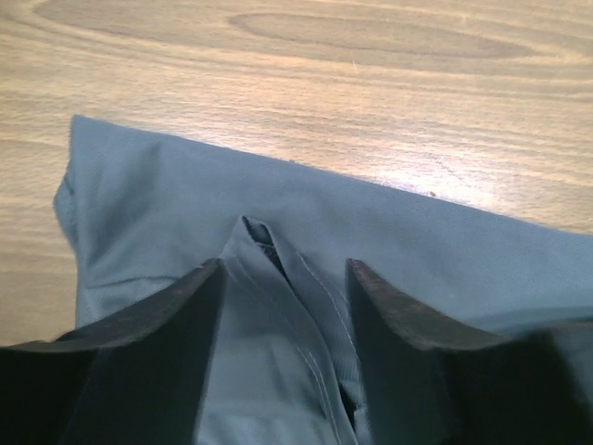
Operator: how far do the fingers have to go forward to get to the cloth at x=151, y=204
Robot: 42 mm
Operator: For this frame, decide whether the end effector is aligned with the cloth at x=151, y=204 to within 47 mm.
Robot: no
